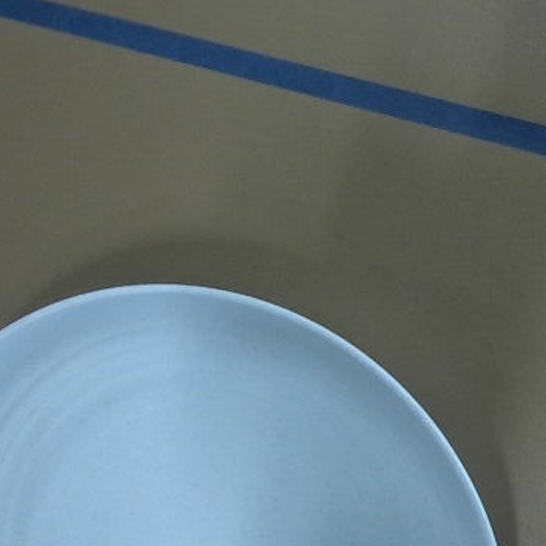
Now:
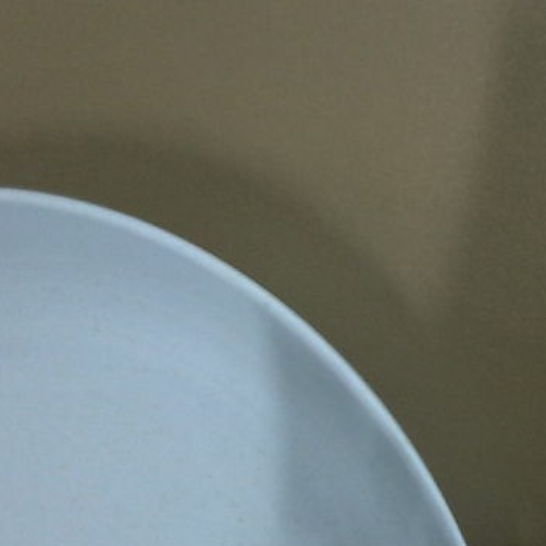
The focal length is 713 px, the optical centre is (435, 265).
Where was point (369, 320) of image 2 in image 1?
[423, 369]
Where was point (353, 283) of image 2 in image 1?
[414, 345]
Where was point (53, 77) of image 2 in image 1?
[214, 198]
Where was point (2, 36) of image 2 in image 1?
[178, 168]
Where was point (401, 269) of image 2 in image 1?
[446, 337]
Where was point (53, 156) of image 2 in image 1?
[212, 251]
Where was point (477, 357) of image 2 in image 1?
[492, 396]
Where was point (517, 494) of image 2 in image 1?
[514, 483]
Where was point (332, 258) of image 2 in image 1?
[400, 328]
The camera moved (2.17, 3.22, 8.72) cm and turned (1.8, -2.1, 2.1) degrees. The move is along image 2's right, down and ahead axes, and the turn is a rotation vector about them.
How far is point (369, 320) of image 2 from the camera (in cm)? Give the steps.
Match in image 1: (423, 369)
Lens distortion: small
With the camera's turn undone = (423, 369) rotated by (-1.8, 2.1, -2.1) degrees = (453, 392)
Shift in x = 453 - 369 = 84 px
Pixels from centre = 453 - 435 = 18 px
Depth = (focal length * move right - pixels from centre * move ahead) / shift = (713 * 2.17 - 18 * 8.72) / 84 = (1547.21 - 156.96) / 84 = 1390.25 / 84 = 16.6 cm
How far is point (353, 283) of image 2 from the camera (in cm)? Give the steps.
Match in image 1: (414, 345)
Lens distortion: small
With the camera's turn undone = (414, 345) rotated by (-1.8, 2.1, -2.1) degrees = (443, 368)
Shift in x = 443 - 353 = 90 px
Pixels from centre = 443 - 435 = 8 px
Depth = (focal length * move right - pixels from centre * move ahead) / shift = (713 * 2.17 - 8 * 8.72) / 90 = (1547.21 - 69.76) / 90 = 1477.45 / 90 = 16.4 cm
